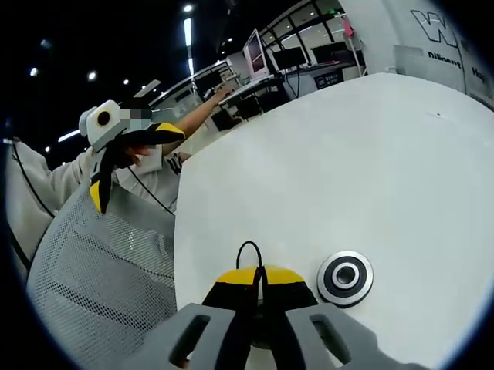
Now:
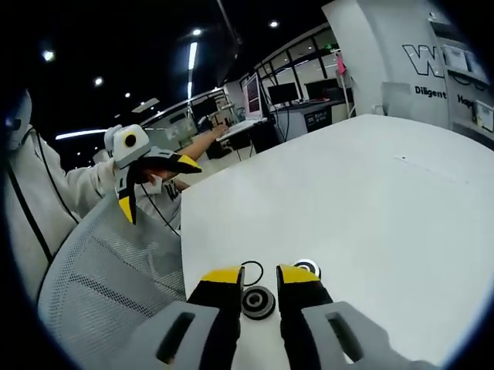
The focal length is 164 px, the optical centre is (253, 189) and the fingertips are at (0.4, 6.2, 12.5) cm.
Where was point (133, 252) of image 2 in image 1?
[123, 242]
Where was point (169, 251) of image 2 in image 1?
[164, 235]
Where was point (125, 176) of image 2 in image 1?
[100, 159]
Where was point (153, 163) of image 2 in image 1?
[132, 140]
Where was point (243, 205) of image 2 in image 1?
[248, 168]
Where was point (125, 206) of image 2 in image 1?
[94, 192]
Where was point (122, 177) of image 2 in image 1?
[97, 161]
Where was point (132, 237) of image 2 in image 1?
[121, 224]
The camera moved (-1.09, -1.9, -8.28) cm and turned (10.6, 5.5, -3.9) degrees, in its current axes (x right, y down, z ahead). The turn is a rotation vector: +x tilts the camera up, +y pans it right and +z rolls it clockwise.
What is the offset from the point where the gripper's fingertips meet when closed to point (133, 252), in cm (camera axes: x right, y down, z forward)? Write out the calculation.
Same point in image 1: (123, 242)
Lens distortion: too large to triangulate
Depth ≈ 21.7 cm
Right of the camera ≈ -21.6 cm
Down from the camera ≈ 11.3 cm
Offset = (right, down, depth) − fingertips = (-21.6, 11.3, 21.7) − (0.4, 6.2, 12.5) = (-22.0, 5.1, 9.2) cm
Between the fingers? no
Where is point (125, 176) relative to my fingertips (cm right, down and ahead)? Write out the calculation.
Same point in image 1: (100, 159)
Lens distortion: too large to triangulate
Depth ≈ 21.8 cm
Right of the camera ≈ -22.2 cm
Down from the camera ≈ -2.3 cm
Offset = (right, down, depth) − fingertips = (-22.2, -2.3, 21.8) − (0.4, 6.2, 12.5) = (-22.6, -8.5, 9.3) cm
Between the fingers? no
